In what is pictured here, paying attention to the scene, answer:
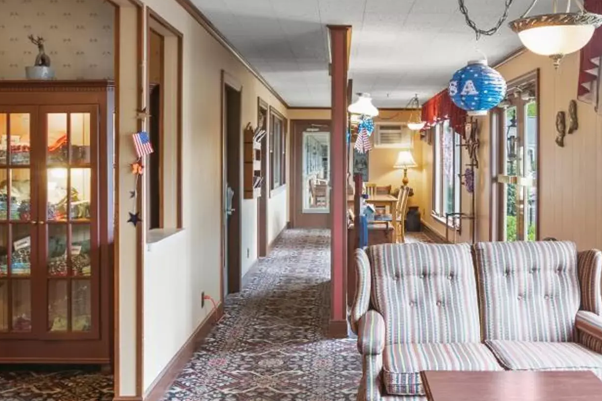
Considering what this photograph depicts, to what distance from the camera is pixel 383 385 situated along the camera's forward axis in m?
3.16

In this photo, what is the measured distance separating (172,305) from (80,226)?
0.77m

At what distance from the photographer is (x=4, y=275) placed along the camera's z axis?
14.9 ft

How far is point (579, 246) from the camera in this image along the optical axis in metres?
4.83

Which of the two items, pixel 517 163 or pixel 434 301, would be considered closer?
pixel 434 301

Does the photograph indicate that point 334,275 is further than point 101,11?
Yes

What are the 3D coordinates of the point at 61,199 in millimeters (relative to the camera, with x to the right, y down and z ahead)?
(-1504, -18, 4537)

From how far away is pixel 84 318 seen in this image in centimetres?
459

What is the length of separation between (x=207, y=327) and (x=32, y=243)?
1.65 metres

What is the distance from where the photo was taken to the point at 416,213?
13451 millimetres

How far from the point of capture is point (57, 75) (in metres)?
4.67

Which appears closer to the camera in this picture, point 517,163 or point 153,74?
point 153,74

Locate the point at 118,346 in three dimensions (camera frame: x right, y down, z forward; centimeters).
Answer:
(-96, 77, 384)

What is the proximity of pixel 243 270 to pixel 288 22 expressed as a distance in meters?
3.57

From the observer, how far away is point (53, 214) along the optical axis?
4.54m

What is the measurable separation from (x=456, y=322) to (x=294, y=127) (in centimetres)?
1026

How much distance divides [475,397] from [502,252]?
4.63ft

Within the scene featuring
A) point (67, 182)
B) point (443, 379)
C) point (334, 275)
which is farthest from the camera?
point (334, 275)

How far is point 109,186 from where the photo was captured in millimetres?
4454

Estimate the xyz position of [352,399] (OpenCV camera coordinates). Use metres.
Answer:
(0.31, 1.15, 4.09)

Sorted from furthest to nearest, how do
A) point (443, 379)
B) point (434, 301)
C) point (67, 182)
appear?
point (67, 182), point (434, 301), point (443, 379)

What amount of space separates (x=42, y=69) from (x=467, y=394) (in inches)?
130

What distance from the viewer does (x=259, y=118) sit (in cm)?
929
